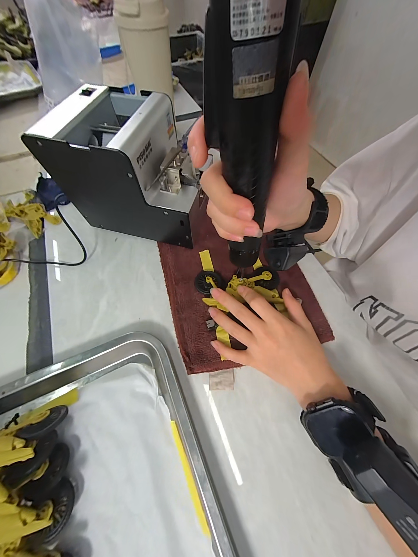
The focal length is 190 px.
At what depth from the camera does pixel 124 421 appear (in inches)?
8.12

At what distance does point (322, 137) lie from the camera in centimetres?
144.1

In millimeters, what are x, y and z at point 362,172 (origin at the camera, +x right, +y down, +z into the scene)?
(187, -129, 231)

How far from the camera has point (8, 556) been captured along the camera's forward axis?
0.15m

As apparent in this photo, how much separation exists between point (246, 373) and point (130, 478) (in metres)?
0.15

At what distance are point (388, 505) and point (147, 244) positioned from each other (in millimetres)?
355

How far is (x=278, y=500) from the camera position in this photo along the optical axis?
0.614 feet

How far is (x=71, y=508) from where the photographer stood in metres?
0.18

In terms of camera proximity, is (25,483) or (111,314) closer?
(25,483)

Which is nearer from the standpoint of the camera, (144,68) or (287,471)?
(287,471)

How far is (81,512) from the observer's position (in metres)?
0.18

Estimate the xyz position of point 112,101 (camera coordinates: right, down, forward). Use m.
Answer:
(-0.128, -0.235, 0.252)

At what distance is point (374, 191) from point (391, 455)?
25.8 cm

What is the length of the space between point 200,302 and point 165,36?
0.45m

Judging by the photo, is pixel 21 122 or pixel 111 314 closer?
pixel 111 314

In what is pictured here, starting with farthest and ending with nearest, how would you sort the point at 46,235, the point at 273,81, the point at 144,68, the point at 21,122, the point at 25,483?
the point at 21,122 > the point at 144,68 > the point at 46,235 > the point at 25,483 > the point at 273,81

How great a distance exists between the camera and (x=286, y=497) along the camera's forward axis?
0.616 ft

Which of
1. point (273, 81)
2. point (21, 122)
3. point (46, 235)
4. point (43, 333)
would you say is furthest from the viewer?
point (21, 122)

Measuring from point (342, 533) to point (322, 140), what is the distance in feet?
6.38

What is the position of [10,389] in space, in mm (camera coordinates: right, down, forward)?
(-214, 120, 205)

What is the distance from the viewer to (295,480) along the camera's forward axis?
194 millimetres

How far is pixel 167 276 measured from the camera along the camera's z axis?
0.29 meters

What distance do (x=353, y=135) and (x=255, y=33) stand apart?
5.756 feet
